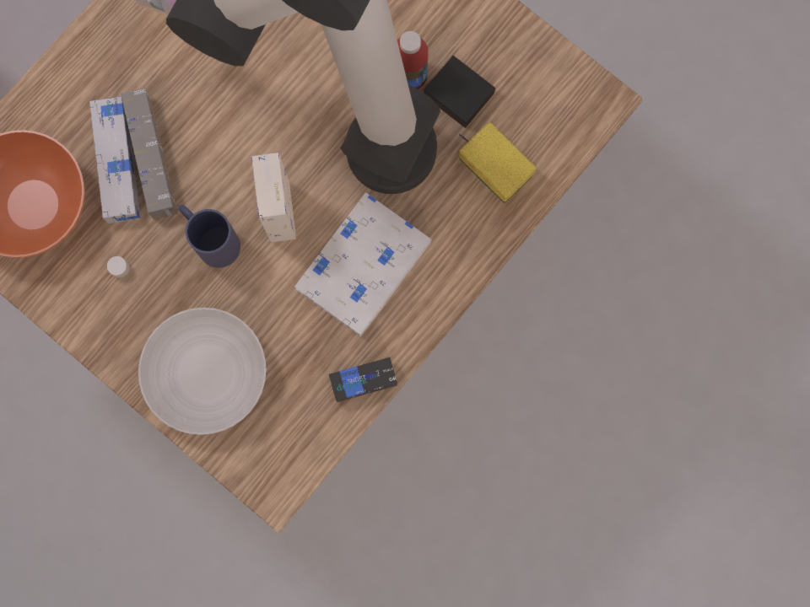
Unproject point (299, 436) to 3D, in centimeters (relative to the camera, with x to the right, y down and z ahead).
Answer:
(-15.6, 19.7, 192.8)

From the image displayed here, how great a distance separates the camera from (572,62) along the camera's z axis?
201.8cm

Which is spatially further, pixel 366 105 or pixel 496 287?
pixel 496 287

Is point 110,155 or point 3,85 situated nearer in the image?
point 110,155

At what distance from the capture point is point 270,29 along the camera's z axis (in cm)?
202.7

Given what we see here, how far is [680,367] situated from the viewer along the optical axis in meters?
2.712

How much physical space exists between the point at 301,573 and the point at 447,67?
115.8cm

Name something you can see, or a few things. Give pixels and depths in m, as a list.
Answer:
- book [363,264]: 1.945 m
- bowl [202,371]: 1.939 m

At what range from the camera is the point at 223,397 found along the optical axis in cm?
193.3

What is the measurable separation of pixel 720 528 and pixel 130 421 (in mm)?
1236

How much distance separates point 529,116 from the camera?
2.005 m

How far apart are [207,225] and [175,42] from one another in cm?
30.6

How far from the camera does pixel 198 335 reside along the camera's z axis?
6.372 feet

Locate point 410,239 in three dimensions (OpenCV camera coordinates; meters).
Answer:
(0.008, -0.096, 1.950)

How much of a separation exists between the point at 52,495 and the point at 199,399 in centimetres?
88.5

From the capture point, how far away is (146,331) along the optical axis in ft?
6.407

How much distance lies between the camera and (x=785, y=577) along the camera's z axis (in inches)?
104.10

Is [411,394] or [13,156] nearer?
[13,156]
